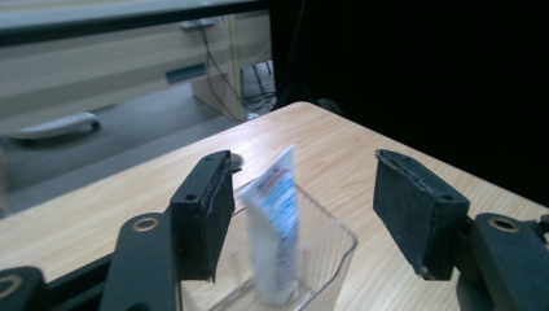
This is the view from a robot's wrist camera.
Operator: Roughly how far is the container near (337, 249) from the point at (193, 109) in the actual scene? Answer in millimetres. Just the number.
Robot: 1754
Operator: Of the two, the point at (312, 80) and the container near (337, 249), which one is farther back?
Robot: point at (312, 80)
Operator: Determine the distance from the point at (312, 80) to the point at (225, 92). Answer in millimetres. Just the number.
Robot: 548
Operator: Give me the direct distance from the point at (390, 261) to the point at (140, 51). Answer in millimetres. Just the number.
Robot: 1291
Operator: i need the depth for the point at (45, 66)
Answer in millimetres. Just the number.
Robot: 1020
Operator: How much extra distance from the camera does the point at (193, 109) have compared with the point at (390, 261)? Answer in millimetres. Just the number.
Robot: 1534
